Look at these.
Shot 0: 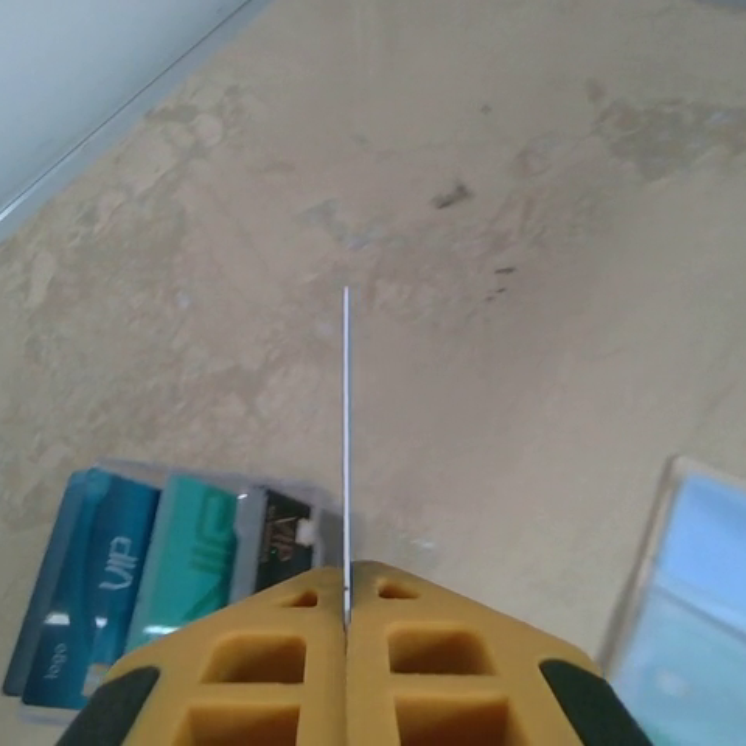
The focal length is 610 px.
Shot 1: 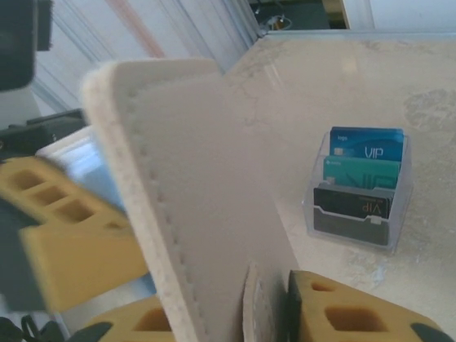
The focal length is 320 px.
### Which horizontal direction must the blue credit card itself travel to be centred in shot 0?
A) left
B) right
B

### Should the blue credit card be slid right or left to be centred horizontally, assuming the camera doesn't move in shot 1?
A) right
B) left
B

